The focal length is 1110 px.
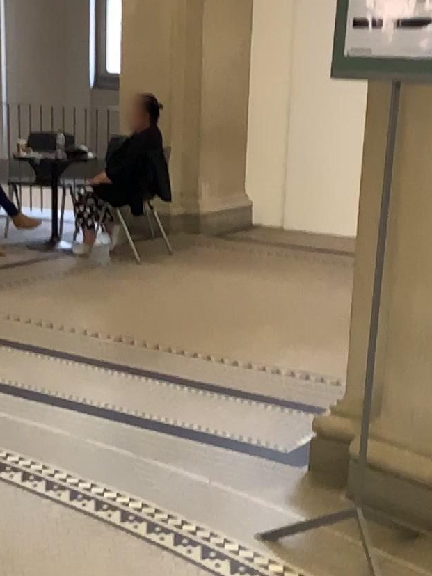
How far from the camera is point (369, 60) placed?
10.1 feet

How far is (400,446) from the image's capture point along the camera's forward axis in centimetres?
374

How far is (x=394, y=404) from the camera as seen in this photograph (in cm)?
377

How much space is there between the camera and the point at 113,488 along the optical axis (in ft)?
12.6

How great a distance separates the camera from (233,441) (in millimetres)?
4343

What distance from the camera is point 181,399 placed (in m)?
4.83

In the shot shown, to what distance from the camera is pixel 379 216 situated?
3.71 m
